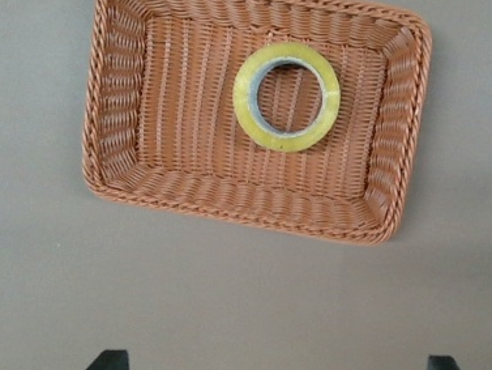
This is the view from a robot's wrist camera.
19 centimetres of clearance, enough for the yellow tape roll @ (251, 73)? Yes.
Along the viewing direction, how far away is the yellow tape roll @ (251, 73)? Roughly 52.4 centimetres.
